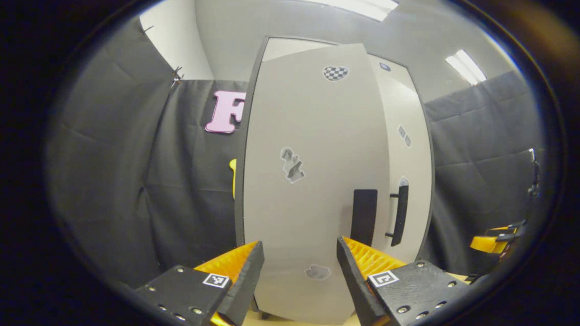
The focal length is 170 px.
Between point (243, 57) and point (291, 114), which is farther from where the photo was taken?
point (243, 57)

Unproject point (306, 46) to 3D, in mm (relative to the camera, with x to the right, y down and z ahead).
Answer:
(48, -402, 376)

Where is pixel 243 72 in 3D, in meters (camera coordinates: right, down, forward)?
(-0.739, -1.592, 2.101)

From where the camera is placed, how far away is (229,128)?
0.910 m

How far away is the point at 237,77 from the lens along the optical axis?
2.235 meters

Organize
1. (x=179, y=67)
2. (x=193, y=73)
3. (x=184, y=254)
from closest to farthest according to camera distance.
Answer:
(x=184, y=254) → (x=179, y=67) → (x=193, y=73)

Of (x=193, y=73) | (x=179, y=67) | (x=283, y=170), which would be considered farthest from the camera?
(x=193, y=73)

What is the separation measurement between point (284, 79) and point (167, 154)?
0.822 metres

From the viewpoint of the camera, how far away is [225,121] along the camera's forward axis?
2.979ft

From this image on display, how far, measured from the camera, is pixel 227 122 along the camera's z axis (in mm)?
910

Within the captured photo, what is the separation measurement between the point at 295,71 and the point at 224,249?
0.984m

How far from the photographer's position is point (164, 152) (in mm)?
732

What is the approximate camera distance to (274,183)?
285mm

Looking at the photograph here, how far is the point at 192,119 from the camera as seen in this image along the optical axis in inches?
33.16

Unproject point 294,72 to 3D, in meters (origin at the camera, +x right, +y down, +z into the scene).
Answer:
(0.008, -0.220, 0.300)

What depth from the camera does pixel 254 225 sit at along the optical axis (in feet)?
0.957

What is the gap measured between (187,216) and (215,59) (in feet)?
7.571

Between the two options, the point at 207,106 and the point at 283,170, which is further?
the point at 207,106

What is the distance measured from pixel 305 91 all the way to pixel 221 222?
2.752ft

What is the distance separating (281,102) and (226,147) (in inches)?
27.00

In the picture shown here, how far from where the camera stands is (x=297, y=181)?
26.4 centimetres

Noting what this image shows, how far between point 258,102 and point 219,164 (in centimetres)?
64.3

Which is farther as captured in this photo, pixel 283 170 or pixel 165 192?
pixel 165 192
